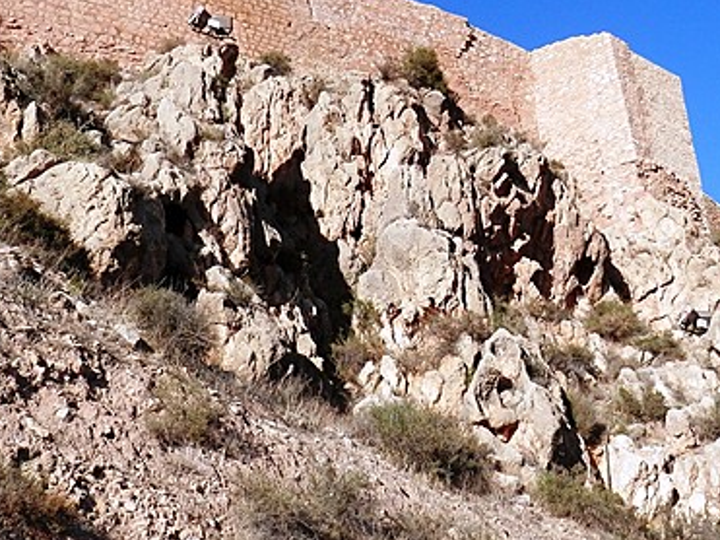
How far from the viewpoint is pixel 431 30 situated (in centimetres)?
1684

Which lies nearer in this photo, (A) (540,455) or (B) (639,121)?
(A) (540,455)

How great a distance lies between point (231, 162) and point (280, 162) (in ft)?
3.80

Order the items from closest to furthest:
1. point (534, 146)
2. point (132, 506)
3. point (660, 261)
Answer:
point (132, 506) → point (660, 261) → point (534, 146)

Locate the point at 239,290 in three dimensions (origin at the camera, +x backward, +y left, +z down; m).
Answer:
(-9.47, 1.07, 0.17)

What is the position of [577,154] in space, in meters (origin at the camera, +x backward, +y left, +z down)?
(-16.85, -3.56, -1.89)

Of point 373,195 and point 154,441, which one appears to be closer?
point 154,441

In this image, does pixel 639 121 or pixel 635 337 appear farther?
pixel 639 121

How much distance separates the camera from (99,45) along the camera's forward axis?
42.4 feet

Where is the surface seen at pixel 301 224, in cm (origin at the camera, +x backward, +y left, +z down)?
(-1167, 64, -52)

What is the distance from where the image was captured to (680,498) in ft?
33.3

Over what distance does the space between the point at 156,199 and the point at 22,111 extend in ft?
5.35

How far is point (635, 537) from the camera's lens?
913 cm

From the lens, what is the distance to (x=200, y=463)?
21.6 ft

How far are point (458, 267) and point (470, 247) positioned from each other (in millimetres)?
586

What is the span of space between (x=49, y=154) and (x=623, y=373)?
21.6 ft

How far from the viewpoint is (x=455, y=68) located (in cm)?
1692

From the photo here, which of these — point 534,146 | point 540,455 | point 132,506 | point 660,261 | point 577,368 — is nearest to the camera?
point 132,506

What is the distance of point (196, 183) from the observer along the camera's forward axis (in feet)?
33.1

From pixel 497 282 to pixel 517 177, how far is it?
1603mm

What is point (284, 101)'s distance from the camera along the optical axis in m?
12.1

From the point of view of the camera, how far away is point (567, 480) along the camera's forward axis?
30.8ft

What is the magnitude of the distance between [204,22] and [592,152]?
6.61 metres
